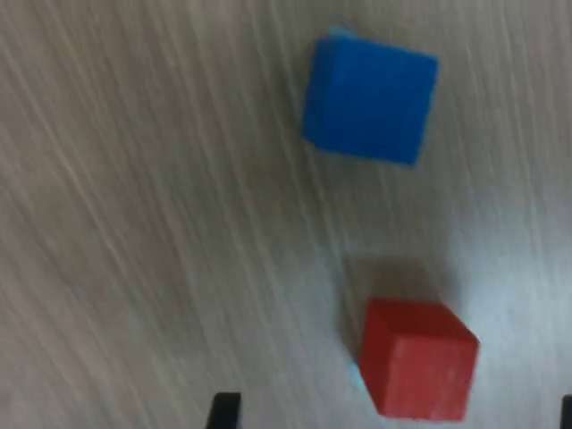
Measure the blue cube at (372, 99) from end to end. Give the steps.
Actual size: about 3.2 cm
Edge pixels: (309, 85), (427, 112)
Apparent size = sqrt((427 - 309)^2 + (112 - 85)^2) = 121 px
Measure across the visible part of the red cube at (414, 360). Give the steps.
Actual size: about 3.4 cm
Edge pixels: (361, 354), (474, 367)
Apparent size = sqrt((474 - 361)^2 + (367 - 354)^2) = 114 px
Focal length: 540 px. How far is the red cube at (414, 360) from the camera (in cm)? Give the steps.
Depth = focal length * actual size / apparent size = 540 * 3.4 / 114 = 16.1 cm
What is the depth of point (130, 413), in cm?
17.3
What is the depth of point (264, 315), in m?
0.169
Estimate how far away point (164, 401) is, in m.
0.173
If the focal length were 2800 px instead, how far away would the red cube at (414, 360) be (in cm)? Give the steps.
Depth = focal length * actual size / apparent size = 2800 * 3.4 / 114 = 83.5 cm
